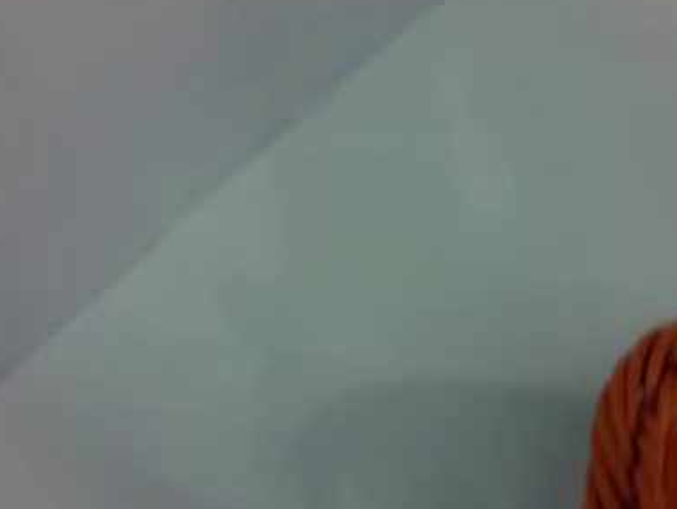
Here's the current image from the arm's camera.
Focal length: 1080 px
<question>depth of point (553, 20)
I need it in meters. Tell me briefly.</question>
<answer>Along the camera's viewing axis, point (553, 20) is 0.438 m out.</answer>
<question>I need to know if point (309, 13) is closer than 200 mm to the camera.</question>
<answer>No</answer>
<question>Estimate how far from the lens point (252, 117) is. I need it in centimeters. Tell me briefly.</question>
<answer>Point (252, 117) sits 38.1 cm from the camera.</answer>
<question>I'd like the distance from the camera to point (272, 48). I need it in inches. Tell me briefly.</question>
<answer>Point (272, 48) is at a depth of 14.3 in.</answer>
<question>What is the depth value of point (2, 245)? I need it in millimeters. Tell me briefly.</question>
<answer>The estimated depth of point (2, 245) from the camera is 312 mm.</answer>
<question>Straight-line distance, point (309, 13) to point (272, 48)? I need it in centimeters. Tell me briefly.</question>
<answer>distance from point (309, 13) to point (272, 48) is roughly 1.8 cm</answer>
